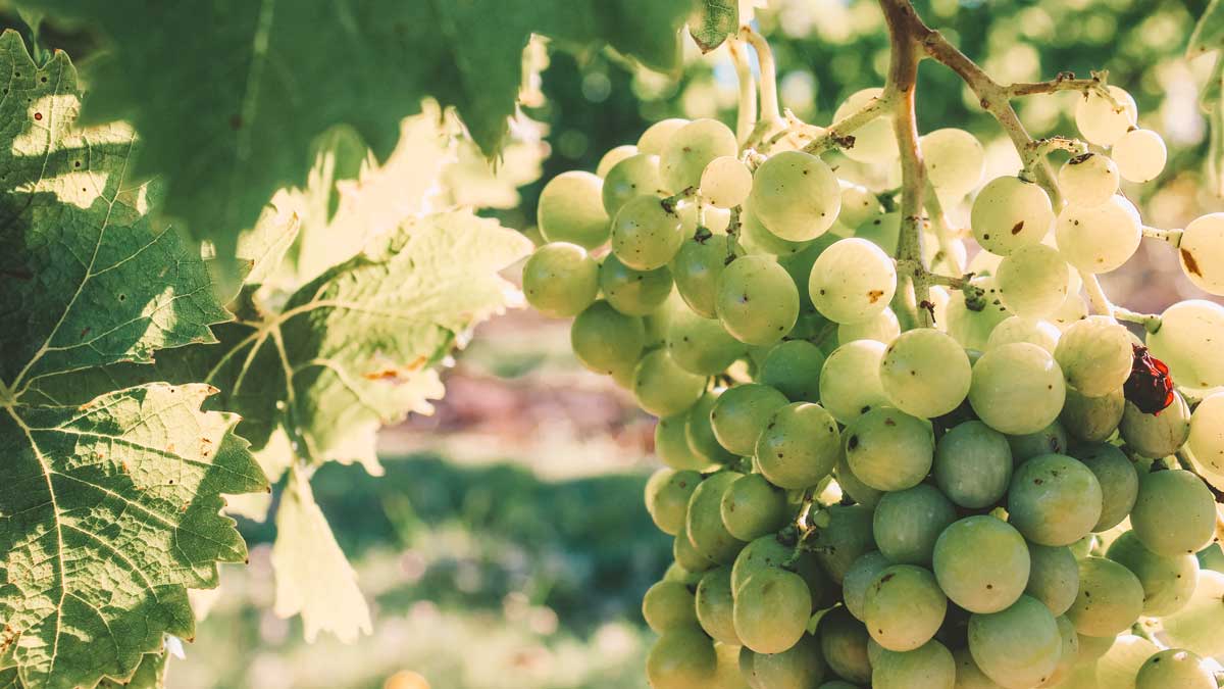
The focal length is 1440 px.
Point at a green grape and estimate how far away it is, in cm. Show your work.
Location: (1054, 500)
Endpoints: (1008, 492), (1101, 507)
Size in the image = sqrt((1101 - 1008)**2 + (507 - 492)**2) = 94 px
Physical size ~ 1.5 cm
Depth = focal length * physical size / size in the image = 1440 * 1.5 / 94 = 23.0 cm
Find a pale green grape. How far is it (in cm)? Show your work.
Location: (981, 562)
Endpoints: (953, 524), (1011, 603)
Size in the image = sqrt((1011 - 953)**2 + (603 - 524)**2) = 98 px
Physical size ~ 1.5 cm
Depth = focal length * physical size / size in the image = 1440 * 1.5 / 98 = 22.0 cm
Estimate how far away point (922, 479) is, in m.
0.237
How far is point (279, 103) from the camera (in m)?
0.189
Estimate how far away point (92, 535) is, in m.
0.234
